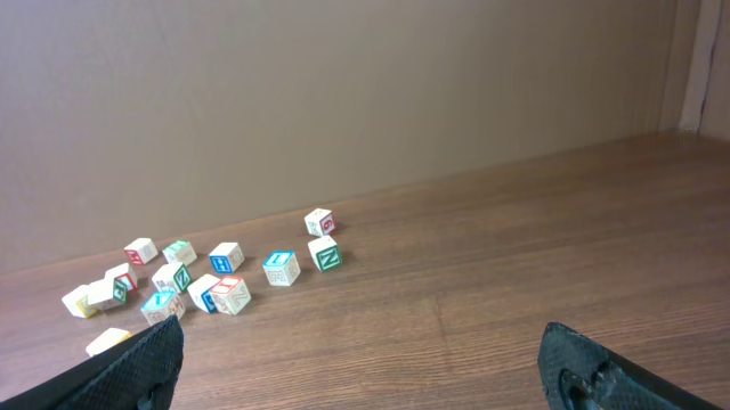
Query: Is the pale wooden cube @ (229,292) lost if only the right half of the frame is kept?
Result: Yes.
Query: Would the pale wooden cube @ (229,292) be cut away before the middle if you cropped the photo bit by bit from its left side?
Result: Yes.
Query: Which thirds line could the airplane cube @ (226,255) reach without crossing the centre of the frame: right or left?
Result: Left.
